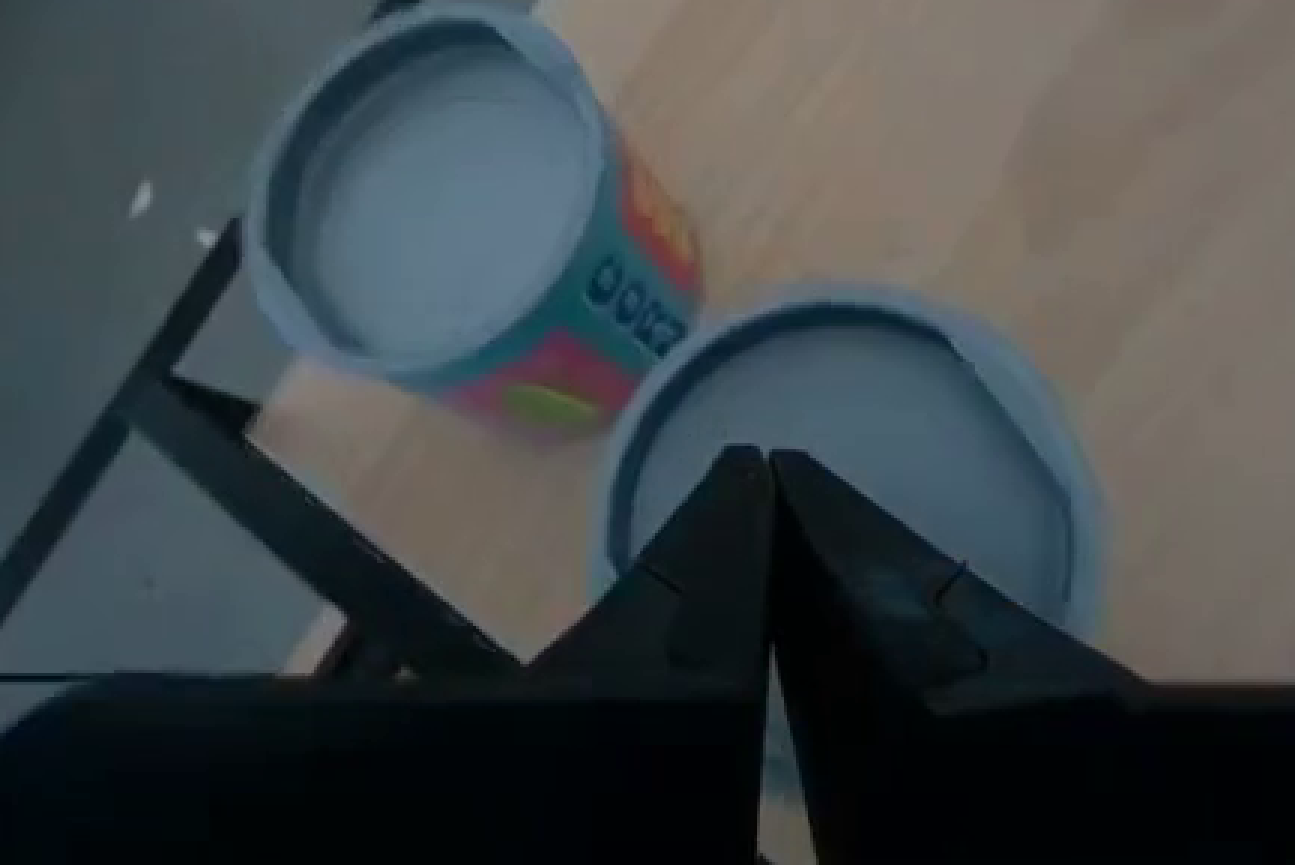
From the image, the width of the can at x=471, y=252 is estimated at 8.0cm.
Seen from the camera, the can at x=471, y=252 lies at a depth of 15.4cm.
